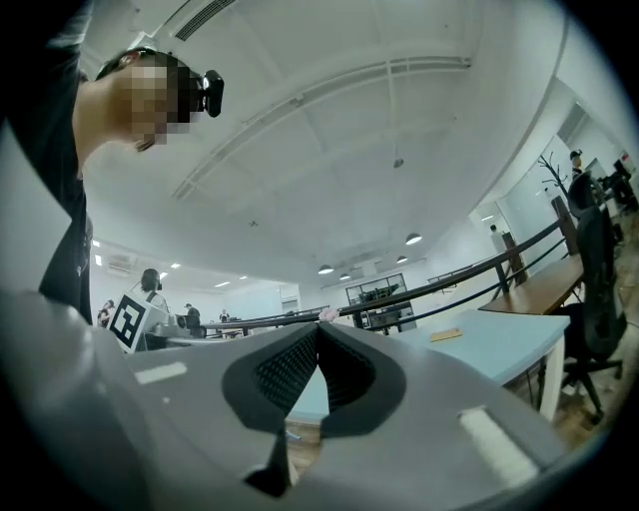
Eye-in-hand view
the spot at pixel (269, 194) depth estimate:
335 cm.
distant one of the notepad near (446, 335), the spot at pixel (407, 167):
The spot at pixel (407, 167).
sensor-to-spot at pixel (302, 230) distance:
488 cm.
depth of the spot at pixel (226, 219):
351 cm.
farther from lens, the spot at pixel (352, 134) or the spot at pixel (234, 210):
The spot at pixel (234, 210).
